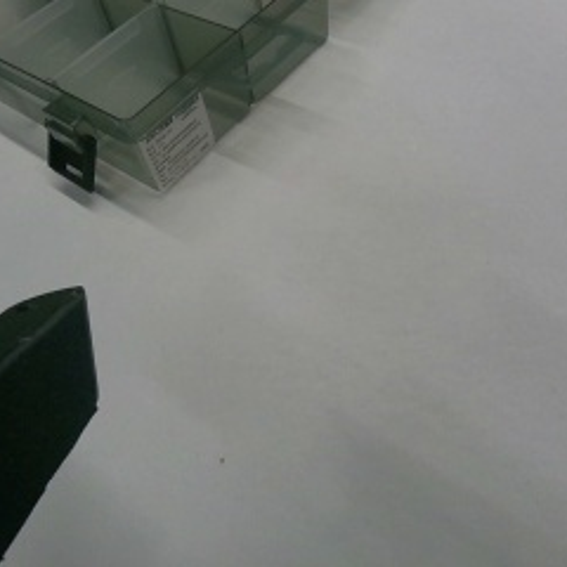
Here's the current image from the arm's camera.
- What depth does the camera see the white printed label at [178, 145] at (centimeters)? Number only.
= 21.1
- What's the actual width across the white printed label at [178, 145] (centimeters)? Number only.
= 3.2
